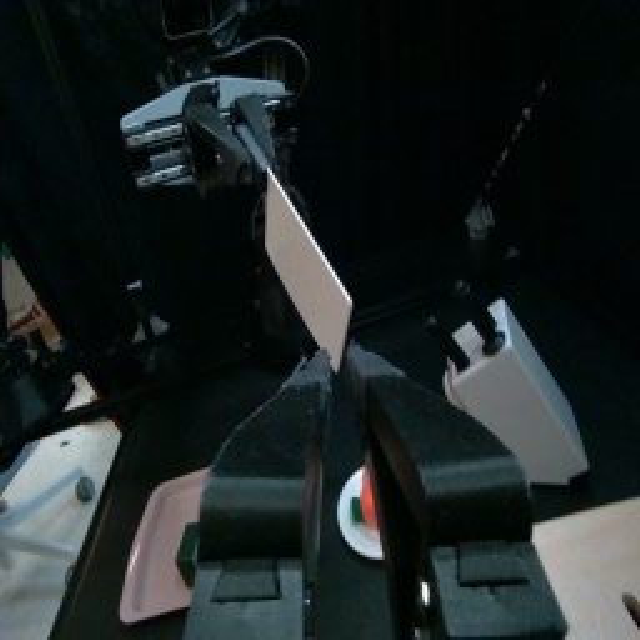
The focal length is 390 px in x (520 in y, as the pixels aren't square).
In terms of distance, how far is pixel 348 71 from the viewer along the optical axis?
2.448ft

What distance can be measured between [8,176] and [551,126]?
0.939 m

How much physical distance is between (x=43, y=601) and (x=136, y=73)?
4.801ft

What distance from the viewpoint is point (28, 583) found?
1482 mm

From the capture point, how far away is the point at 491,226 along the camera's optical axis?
2.722 feet

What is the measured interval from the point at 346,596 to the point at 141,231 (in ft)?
2.224

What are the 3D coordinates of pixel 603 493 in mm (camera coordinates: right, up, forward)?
(271, -127, 374)

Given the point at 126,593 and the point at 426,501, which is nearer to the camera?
the point at 426,501

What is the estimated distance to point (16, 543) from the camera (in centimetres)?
143.8

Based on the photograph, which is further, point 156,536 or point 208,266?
point 208,266

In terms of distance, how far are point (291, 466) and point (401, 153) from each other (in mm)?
798

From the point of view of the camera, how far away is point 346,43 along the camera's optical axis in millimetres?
730

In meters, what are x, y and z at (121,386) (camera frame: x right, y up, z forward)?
(-0.456, -0.116, 0.885)

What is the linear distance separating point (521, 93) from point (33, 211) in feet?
2.983

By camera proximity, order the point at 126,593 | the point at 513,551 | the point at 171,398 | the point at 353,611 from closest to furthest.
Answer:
1. the point at 513,551
2. the point at 353,611
3. the point at 126,593
4. the point at 171,398

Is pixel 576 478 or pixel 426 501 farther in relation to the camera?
pixel 576 478

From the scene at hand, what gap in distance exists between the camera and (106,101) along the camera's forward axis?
726mm

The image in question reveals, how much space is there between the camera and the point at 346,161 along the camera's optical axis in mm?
803

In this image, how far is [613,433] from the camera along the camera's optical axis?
1.382ft

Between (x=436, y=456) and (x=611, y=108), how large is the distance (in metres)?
0.580

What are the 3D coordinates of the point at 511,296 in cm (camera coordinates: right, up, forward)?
(32.6, 2.8, 67.4)

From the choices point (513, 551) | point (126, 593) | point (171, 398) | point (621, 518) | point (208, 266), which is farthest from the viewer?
point (208, 266)

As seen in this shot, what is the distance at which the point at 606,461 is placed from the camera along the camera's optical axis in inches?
15.73
